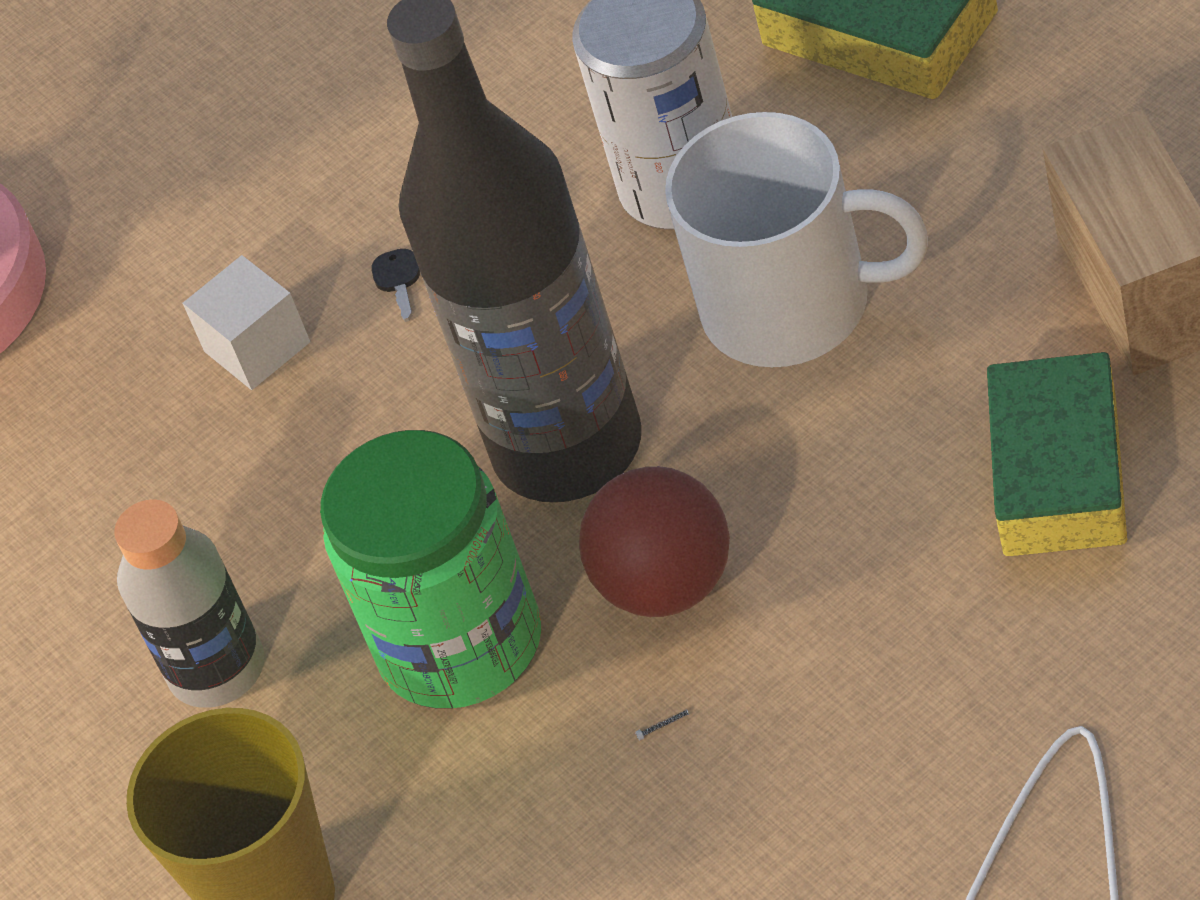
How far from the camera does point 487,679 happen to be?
70.42 inches

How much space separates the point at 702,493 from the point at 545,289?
121mm

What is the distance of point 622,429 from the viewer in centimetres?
185.5

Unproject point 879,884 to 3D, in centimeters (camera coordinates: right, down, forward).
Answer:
(12.3, 19.1, 170.5)

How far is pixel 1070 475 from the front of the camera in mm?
1774

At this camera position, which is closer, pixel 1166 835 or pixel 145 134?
pixel 1166 835

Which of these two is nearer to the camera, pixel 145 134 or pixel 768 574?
pixel 768 574

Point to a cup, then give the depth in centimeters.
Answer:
(229, 807), 175.1 centimeters

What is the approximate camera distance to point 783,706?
1.771 meters

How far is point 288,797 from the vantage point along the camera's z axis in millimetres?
1741

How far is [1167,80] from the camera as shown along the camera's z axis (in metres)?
1.952

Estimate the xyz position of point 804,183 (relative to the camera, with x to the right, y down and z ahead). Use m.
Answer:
(0.100, -0.131, 1.899)

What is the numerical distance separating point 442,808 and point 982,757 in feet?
0.814

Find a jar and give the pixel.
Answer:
(430, 569)

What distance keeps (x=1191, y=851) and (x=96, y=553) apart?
56.5 cm

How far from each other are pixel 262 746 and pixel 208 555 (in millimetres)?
108

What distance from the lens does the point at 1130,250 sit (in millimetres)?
1804

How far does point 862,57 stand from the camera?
1979mm

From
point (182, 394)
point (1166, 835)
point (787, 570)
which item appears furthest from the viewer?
point (182, 394)
